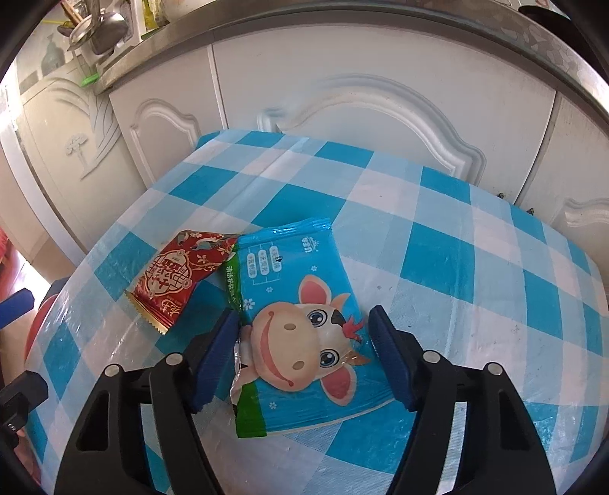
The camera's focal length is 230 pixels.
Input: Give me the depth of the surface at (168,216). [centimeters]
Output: 18.5
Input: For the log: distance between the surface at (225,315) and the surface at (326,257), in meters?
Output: 0.063
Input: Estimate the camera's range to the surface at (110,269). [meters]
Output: 0.151
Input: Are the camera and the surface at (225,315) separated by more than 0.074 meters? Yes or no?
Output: Yes.
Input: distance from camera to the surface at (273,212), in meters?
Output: 0.180
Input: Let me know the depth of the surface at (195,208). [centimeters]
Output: 18.9
